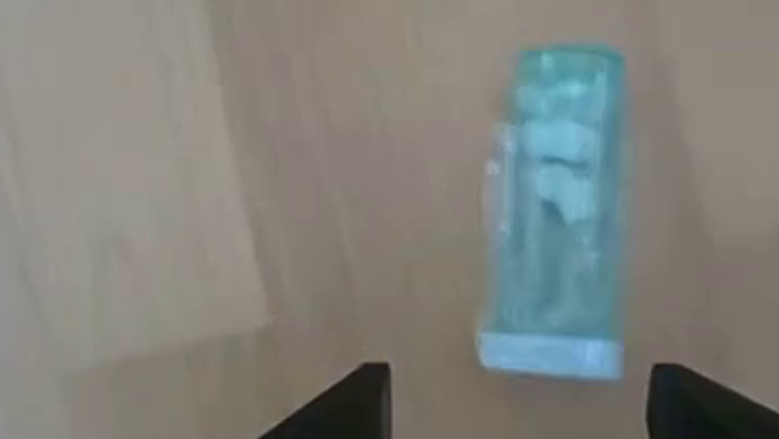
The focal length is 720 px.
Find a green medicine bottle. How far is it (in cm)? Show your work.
Position in the image: (559, 206)
Edge pixels: (550, 375), (554, 46)
Size in pixels = sqrt((554 - 550)^2 + (375 - 46)^2) = 329 px
Actual size: about 6.9 cm
Distance from the camera = focal length * actual size / size in pixels = 720 * 6.9 / 329 = 15.1 cm
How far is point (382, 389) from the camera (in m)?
0.093
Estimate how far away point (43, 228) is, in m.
0.154
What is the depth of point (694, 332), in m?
0.153
